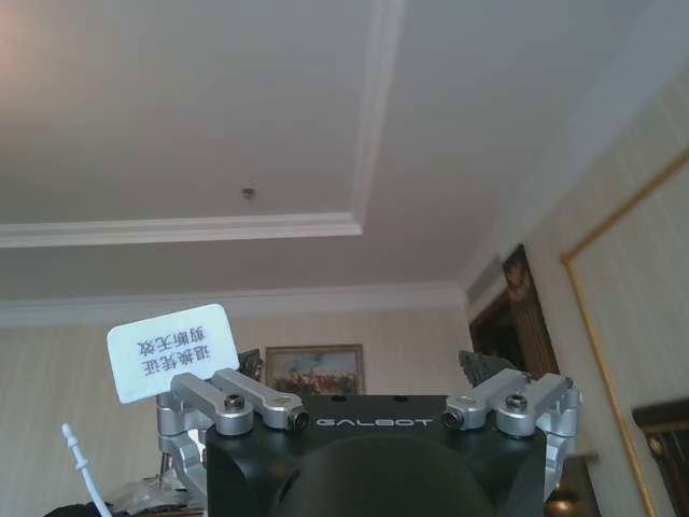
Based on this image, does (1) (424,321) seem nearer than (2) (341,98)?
No

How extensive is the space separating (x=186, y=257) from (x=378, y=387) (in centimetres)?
182.8

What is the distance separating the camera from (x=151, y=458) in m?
3.15

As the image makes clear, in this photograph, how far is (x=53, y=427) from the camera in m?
3.23

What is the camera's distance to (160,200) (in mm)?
2645

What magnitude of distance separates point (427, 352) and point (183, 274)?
212.9 cm

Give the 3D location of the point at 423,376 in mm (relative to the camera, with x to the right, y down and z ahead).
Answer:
(705, 963, 3524)

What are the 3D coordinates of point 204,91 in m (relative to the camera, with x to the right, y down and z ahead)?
(-0.621, -0.784, 1.927)

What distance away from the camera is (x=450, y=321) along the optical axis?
12.305 feet

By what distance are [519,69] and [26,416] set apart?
13.343 feet

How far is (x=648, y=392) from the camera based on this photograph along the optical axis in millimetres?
1727

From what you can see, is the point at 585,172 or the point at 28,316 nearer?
the point at 585,172

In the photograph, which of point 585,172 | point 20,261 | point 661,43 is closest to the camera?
point 661,43

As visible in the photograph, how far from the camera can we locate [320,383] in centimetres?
344.3

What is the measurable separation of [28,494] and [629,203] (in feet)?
13.67

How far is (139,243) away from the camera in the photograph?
113.39 inches

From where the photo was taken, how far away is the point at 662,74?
160.3 centimetres

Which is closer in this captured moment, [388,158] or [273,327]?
[388,158]

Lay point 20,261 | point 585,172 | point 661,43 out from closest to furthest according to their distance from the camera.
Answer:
1. point 661,43
2. point 585,172
3. point 20,261

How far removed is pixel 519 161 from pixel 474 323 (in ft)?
5.35

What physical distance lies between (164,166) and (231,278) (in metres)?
1.30

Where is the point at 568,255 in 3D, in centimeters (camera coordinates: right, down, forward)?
(121.3, -3.0, 221.4)

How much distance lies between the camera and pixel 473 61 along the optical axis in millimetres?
1763
